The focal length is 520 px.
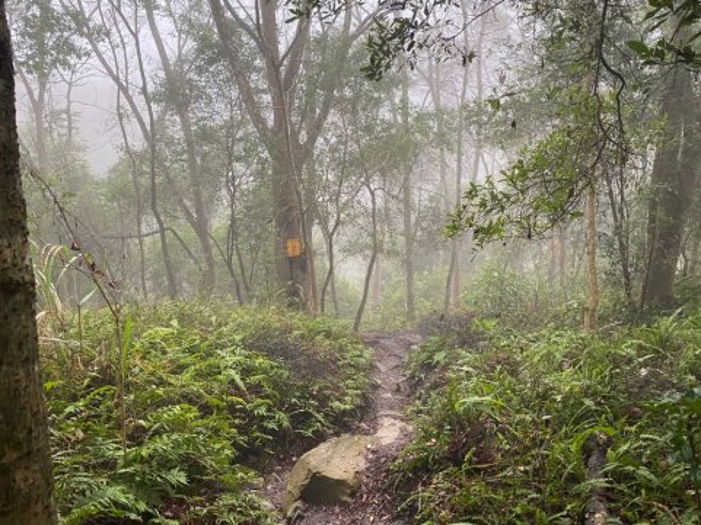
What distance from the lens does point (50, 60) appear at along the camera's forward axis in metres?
13.9

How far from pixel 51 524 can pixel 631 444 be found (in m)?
3.62

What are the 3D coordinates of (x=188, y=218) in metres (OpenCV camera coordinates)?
(-5.28, -1.48, 17.29)

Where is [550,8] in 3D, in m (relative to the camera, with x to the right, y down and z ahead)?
(1.39, -1.77, 3.44)

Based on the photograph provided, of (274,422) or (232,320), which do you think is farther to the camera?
(232,320)

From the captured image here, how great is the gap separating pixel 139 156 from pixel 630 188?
15957 millimetres

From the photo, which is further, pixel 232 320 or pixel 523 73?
pixel 523 73

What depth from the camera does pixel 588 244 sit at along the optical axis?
7.92 m

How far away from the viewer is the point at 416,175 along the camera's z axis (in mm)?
24691

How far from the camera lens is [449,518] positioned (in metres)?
3.96

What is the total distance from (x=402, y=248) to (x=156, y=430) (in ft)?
66.3

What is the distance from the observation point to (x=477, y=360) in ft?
22.4

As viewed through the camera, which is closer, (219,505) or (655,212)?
(219,505)

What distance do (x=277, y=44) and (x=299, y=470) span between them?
10.3m

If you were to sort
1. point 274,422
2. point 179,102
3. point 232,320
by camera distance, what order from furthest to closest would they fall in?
point 179,102 > point 232,320 > point 274,422

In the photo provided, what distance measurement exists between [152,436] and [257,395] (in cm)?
214

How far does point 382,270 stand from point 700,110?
81.5 ft

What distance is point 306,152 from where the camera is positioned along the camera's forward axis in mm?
12736

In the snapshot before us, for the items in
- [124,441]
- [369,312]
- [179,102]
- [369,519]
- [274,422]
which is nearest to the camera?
[124,441]

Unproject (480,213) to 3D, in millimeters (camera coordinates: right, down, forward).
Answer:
(886, -334, 3455)

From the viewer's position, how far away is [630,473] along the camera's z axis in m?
3.73

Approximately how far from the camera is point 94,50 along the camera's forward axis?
1657 cm

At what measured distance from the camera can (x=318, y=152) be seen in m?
14.1
